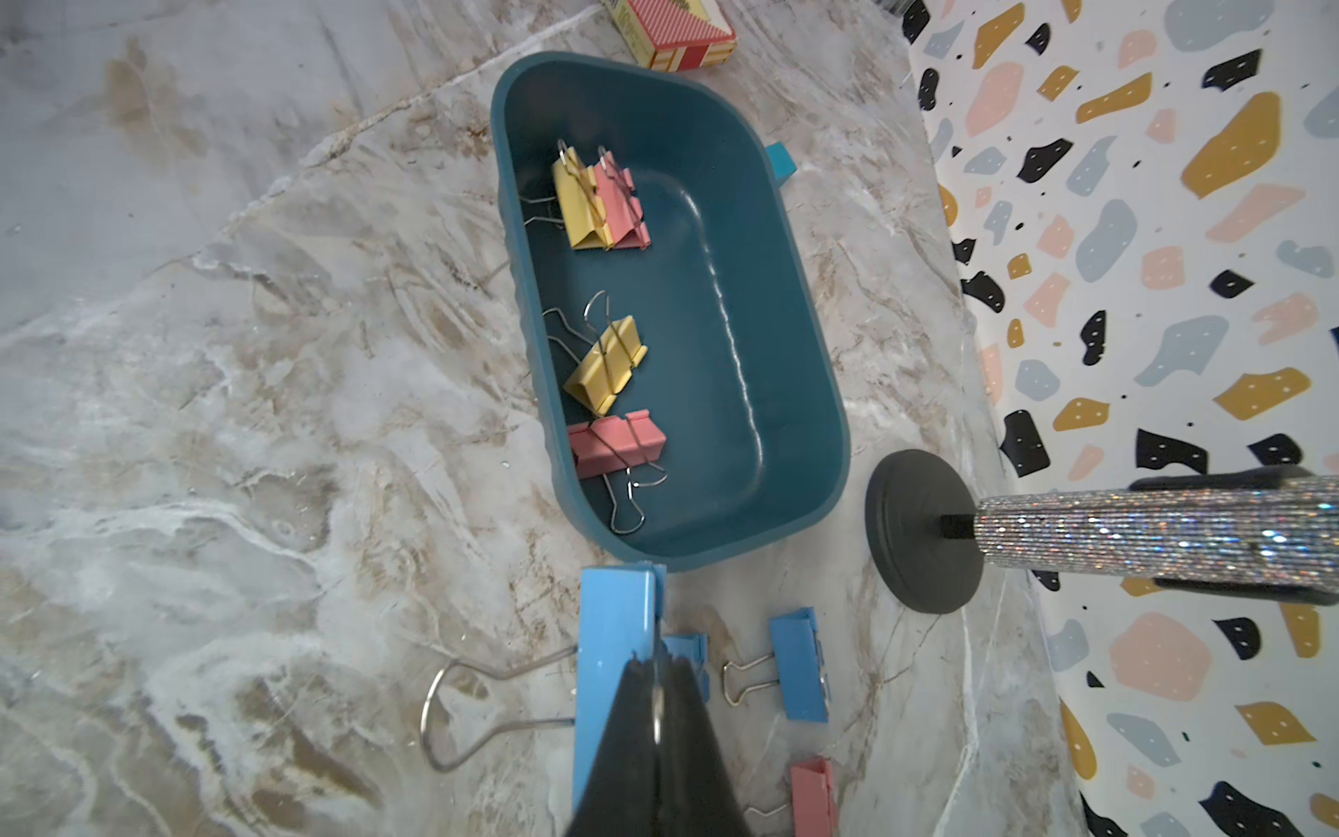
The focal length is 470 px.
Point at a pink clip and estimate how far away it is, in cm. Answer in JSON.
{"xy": [616, 443], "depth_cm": 24.9}
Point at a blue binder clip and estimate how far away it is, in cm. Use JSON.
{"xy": [797, 649], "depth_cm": 26.9}
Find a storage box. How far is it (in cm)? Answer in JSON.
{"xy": [676, 33], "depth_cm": 35.0}
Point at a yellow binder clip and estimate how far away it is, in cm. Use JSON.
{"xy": [574, 178], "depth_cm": 27.5}
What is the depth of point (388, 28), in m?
0.272
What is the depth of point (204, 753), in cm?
17.1
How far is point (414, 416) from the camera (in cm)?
22.8
